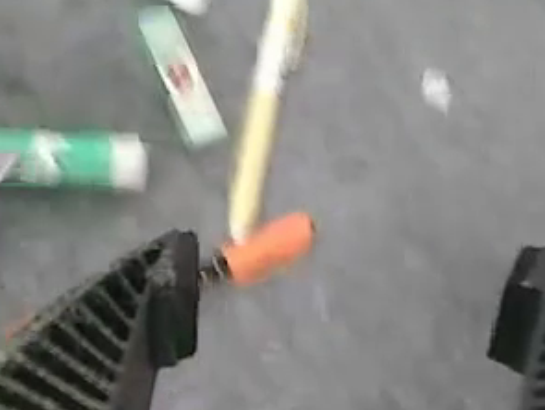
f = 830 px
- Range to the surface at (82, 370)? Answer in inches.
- ~4.2 inches
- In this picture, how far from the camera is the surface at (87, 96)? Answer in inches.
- ~14.0 inches
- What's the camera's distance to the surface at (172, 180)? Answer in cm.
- ~35.9 centimeters
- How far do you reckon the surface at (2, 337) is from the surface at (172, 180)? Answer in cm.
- ~9.2 centimeters
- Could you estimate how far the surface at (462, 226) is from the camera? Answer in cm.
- ~39.6 centimeters
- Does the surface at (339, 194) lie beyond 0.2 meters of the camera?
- yes
